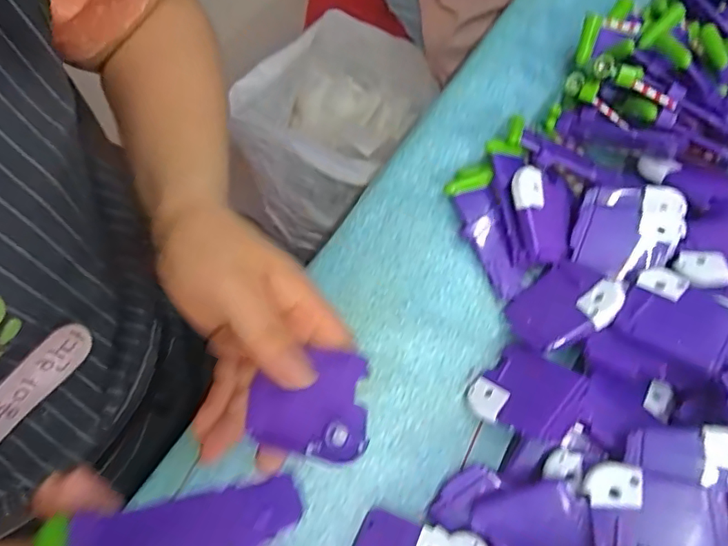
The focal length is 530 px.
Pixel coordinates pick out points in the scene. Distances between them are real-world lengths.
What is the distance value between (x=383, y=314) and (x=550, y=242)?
121mm

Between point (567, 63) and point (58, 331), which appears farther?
point (567, 63)

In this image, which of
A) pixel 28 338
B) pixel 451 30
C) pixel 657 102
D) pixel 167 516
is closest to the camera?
pixel 167 516

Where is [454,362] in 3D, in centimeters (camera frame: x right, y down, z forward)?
(6.0, 5.9, 34.8)

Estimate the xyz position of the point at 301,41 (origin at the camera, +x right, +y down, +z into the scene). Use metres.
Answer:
(-0.097, -0.361, 0.818)

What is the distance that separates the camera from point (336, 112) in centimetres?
90.2

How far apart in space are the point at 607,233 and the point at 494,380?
0.404 feet

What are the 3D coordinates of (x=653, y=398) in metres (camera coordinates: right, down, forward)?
(0.176, 0.076, 0.319)

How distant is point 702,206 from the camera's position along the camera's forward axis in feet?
1.128

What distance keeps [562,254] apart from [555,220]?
0.079 feet

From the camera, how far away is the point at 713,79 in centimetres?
35.9

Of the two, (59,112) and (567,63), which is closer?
(59,112)

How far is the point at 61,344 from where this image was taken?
30.5cm

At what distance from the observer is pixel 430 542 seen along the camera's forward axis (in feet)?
0.942

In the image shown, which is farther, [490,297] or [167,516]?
[490,297]

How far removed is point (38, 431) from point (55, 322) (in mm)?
71

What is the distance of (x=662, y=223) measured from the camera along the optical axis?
13.30 inches

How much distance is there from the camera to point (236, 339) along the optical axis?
0.930 feet

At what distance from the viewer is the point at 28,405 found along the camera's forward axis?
0.305 metres

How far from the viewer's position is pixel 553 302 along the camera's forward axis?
1.101ft

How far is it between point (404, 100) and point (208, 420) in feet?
2.432

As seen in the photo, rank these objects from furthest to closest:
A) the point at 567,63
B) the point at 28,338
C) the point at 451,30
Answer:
the point at 451,30, the point at 567,63, the point at 28,338

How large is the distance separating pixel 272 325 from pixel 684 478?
219 millimetres
